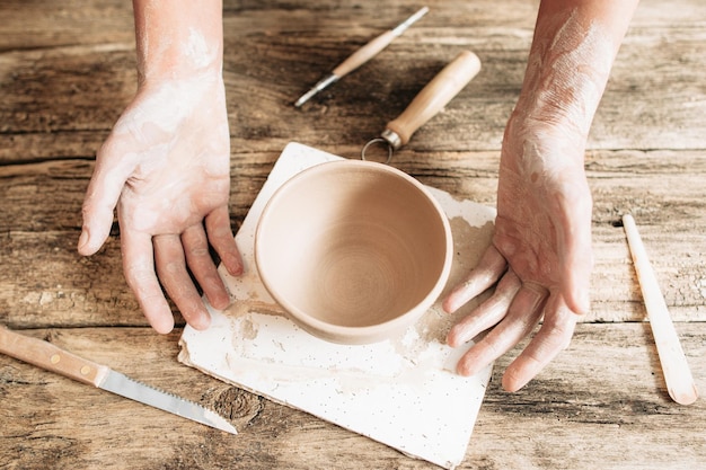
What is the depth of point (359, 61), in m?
0.850
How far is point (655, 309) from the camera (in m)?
0.754
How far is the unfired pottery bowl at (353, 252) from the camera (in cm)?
74.2
